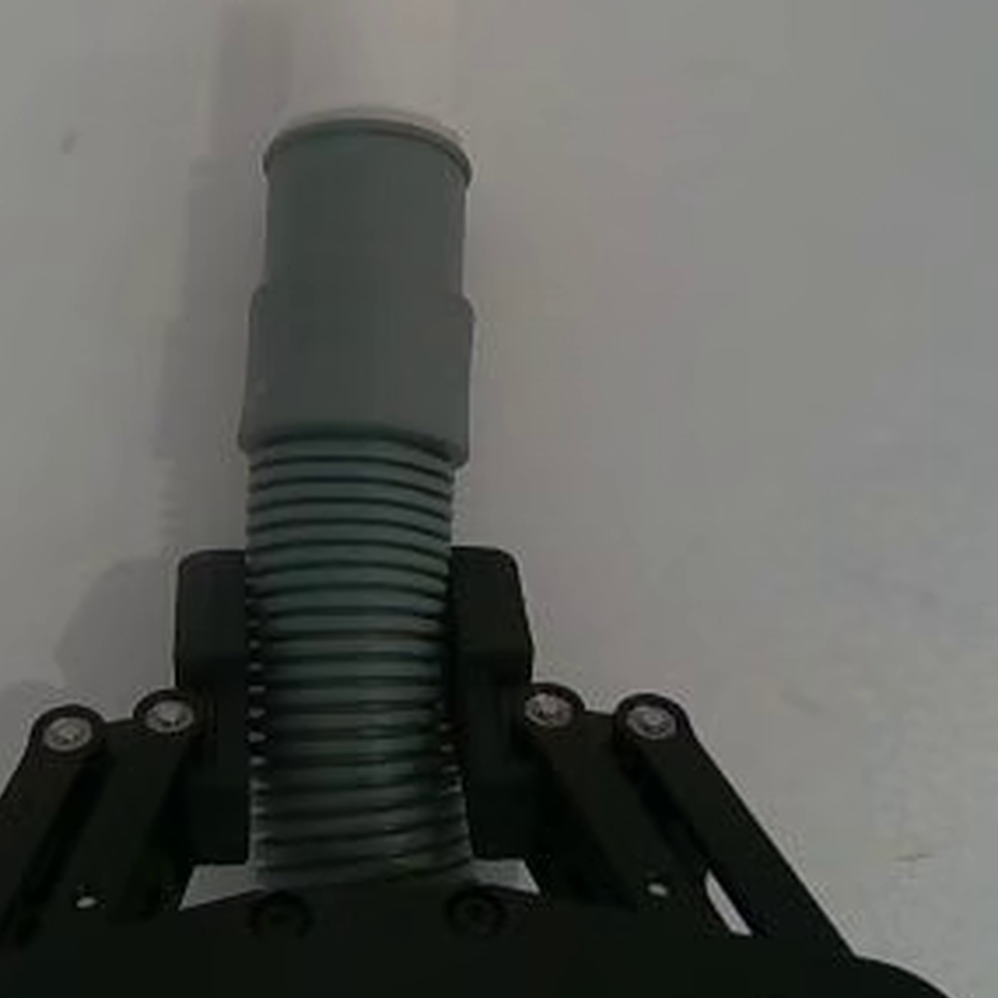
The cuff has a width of 2.3 centimeters.
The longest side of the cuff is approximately 3.4 centimeters.
